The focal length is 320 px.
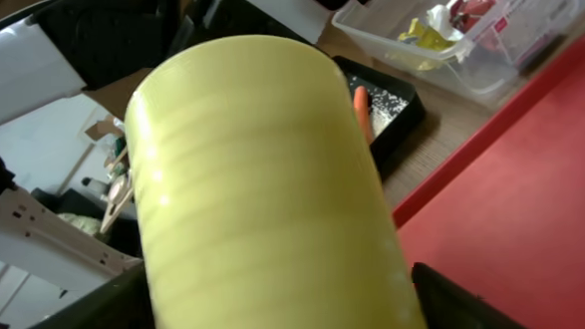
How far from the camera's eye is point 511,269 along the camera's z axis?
27.5 centimetres

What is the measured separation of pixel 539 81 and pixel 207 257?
1.272 ft

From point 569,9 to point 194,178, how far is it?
17.17 inches

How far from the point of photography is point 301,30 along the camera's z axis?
18.0 cm

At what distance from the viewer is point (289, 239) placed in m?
0.063

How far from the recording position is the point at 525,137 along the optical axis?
1.055 ft

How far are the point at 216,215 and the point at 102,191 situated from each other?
8.266ft

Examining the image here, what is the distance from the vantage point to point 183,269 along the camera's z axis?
0.065m

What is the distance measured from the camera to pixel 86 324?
0.060 m

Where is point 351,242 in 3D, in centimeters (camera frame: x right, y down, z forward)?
(1.2, 1.6, 6.7)

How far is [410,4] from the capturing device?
1.893 ft

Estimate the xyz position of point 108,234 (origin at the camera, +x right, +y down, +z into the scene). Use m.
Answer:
(-1.192, 0.454, 2.047)

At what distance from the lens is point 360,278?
0.066 meters

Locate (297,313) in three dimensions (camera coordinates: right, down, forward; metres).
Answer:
(0.001, 0.028, 0.062)

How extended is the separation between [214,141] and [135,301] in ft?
0.149

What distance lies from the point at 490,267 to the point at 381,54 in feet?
1.142

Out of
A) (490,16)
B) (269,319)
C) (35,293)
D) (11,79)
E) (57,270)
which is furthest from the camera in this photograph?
(35,293)

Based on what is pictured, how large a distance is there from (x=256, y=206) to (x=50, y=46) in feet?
0.744

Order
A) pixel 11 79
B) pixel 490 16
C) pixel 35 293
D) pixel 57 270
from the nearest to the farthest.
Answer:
pixel 11 79
pixel 490 16
pixel 57 270
pixel 35 293

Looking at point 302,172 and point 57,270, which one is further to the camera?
point 57,270

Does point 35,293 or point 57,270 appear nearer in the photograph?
point 57,270

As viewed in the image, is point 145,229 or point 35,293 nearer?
point 145,229

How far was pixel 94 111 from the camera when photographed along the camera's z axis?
2192mm
